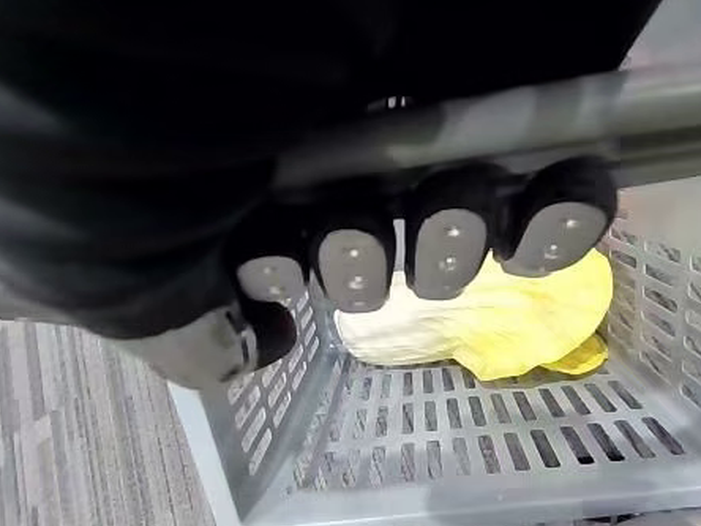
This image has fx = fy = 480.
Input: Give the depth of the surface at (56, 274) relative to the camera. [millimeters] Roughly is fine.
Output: 66
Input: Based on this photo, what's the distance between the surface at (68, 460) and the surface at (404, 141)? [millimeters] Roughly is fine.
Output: 877
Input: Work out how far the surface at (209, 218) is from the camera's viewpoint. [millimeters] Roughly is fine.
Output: 69
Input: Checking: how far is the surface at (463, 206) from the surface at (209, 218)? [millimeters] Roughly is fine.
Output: 41
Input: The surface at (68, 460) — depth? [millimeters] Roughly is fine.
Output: 743
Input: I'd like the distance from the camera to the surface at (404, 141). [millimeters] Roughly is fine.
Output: 80
